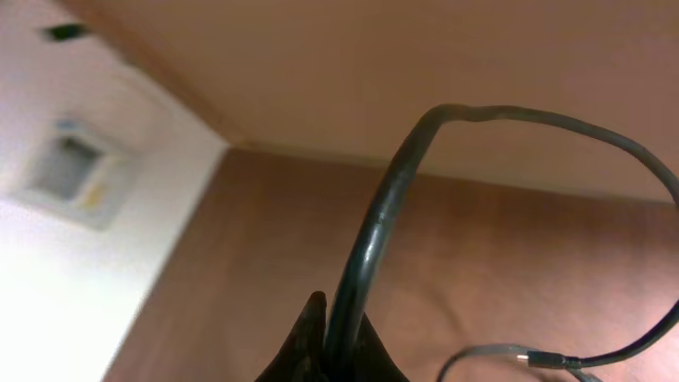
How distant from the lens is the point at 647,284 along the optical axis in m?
0.340

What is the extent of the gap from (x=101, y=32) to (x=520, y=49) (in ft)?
1.752

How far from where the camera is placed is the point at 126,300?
582 millimetres

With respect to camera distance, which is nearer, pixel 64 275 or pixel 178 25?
pixel 178 25

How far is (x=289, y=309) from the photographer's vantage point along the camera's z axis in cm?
48.2

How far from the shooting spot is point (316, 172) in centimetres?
57.6

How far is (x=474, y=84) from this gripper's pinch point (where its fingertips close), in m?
0.290

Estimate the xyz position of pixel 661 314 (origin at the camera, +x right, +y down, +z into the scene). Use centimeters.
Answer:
(30.9, 11.9, 32.6)

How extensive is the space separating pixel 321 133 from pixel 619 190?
37.3 cm

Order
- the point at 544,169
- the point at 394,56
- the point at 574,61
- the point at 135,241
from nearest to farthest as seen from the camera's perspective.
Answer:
the point at 574,61
the point at 394,56
the point at 544,169
the point at 135,241

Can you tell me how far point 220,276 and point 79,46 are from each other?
0.387 m

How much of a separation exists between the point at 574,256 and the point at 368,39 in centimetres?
31.9

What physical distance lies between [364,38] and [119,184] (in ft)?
1.471

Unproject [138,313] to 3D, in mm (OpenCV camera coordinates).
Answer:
(-344, 215, 592)

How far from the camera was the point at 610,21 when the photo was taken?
225 millimetres

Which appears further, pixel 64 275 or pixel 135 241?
pixel 135 241

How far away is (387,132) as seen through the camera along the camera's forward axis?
1.466 feet

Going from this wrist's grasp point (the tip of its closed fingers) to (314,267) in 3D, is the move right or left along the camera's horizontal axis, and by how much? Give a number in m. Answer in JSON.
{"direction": "left", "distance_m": 0.032}

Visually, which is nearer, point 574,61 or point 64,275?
point 574,61

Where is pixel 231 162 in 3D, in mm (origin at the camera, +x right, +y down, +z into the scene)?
(-205, -52, 674)

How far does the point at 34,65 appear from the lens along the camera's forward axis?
0.435 metres

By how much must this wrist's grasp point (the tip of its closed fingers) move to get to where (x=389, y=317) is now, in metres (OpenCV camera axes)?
(0.065, 0.123, 0.327)

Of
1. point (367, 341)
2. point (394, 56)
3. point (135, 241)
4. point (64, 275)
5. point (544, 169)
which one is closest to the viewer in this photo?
point (367, 341)

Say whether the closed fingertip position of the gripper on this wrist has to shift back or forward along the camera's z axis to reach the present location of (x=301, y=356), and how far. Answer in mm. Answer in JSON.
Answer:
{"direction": "back", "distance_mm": 33}

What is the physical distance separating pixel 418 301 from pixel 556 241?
17.1 cm

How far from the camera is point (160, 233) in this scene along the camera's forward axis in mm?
617

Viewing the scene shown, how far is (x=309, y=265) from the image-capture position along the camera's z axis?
501 mm
